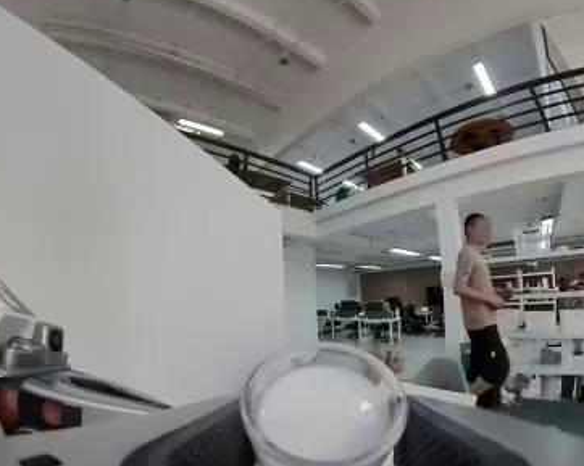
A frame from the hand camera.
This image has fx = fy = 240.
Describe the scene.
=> A wide-angle view shows a bright, white-walled workspace with a railed upper level. A person in a light top and dark shorts stands on the right near white shelves, with desks and chairs in the background. In the foreground, a round, clear-rimmed container with a white inside sits between dark gripper parts.
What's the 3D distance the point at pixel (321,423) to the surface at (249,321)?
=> 1.73 m
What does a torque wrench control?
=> How tightly a fastener is turned
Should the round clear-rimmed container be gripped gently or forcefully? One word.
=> Gently
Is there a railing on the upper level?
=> Yes, a dark railing runs along the upper level.
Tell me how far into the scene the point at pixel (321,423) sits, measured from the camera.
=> 0.06 m
